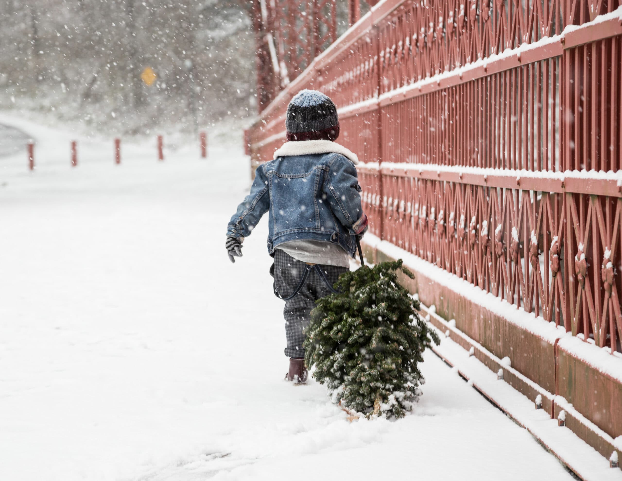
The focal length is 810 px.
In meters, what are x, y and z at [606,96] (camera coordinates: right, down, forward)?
(1.02, -0.50, 2.80)

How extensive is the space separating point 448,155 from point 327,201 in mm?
1368

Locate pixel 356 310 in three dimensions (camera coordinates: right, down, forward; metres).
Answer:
(0.19, 0.30, 3.44)

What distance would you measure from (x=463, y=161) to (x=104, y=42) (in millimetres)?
53650

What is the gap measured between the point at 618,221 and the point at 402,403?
1.19 metres

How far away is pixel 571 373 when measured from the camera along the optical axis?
3.03m

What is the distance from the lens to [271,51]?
23.5 metres

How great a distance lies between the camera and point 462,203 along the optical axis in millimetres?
4691

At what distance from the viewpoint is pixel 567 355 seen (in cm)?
305

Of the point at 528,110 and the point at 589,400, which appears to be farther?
the point at 528,110

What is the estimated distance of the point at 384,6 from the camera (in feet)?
21.4

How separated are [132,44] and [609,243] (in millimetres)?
54414

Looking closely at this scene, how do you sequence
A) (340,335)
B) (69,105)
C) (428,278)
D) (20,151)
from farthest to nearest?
1. (69,105)
2. (20,151)
3. (428,278)
4. (340,335)

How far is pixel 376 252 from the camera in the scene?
7.22 m

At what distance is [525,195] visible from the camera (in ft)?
11.8

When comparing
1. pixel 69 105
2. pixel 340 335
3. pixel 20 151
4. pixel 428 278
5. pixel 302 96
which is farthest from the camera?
pixel 69 105

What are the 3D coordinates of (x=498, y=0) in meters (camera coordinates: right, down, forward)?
(0.92, -1.18, 3.99)

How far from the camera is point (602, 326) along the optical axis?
9.22 ft

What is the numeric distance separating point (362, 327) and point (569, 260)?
0.87 metres

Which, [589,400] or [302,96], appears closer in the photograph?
[589,400]

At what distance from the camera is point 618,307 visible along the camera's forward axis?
269 centimetres

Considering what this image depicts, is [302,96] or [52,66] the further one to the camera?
[52,66]

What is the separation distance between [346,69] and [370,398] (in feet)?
19.8
